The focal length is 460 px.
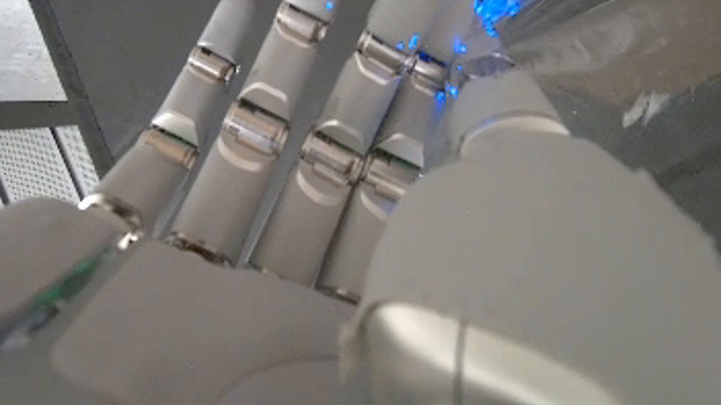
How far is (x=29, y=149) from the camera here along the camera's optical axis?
1084mm

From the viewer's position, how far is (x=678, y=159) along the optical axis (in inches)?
11.48

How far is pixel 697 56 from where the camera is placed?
0.921ft

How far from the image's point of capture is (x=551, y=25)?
302 millimetres

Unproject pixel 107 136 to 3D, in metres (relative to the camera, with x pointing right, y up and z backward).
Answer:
(-0.288, 0.069, -0.481)

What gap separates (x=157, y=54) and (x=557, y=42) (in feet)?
1.187

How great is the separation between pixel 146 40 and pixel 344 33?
0.228 meters

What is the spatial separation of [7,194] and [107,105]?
0.769 metres

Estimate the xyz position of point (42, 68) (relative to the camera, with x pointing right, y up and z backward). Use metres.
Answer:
(-0.801, 0.309, -1.030)

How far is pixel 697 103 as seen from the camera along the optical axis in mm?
285

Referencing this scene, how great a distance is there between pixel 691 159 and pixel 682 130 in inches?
0.63

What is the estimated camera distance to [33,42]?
93.5 cm

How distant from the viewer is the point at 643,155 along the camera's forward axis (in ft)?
0.973

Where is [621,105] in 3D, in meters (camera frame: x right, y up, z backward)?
(0.155, 0.055, -0.297)

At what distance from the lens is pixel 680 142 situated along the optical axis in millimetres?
290

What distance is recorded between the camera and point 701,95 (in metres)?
0.283
